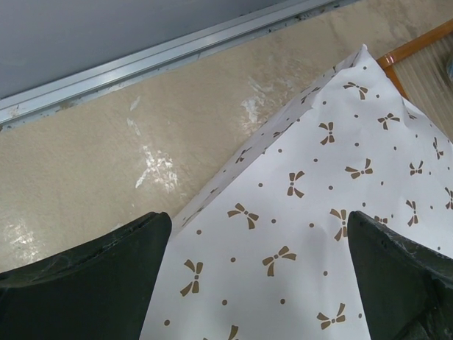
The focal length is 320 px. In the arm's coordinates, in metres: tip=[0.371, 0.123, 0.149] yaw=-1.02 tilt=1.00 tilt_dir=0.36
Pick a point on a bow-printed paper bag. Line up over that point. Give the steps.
Bow-printed paper bag: at (348, 152)
Going straight down, the gripper lands at: (243, 216)
Gap right in the picture ≈ 0.067 m
Gap up in the picture ≈ 0.040 m
Picture right, in the arm's axes = (cos(yaw), sin(yaw)) = (cos(-1.02), sin(-1.02)) = (0.523, -0.852)
Picture up, in the arm's axes = (-sin(yaw), cos(yaw)) = (0.852, 0.523)
Move = gap right · picture right + gap up · picture up = 0.067 · (0.523, -0.852) + 0.040 · (0.852, 0.523) = (0.069, -0.036) m
Goal = tip + move = (0.371, 0.123) + (0.069, -0.036) = (0.440, 0.087) m
Distance to move = √(0.069² + (-0.036)²) = 0.078 m
Lined up to begin with (within 0.02 m)? 0.078 ≥ 0.02, so no
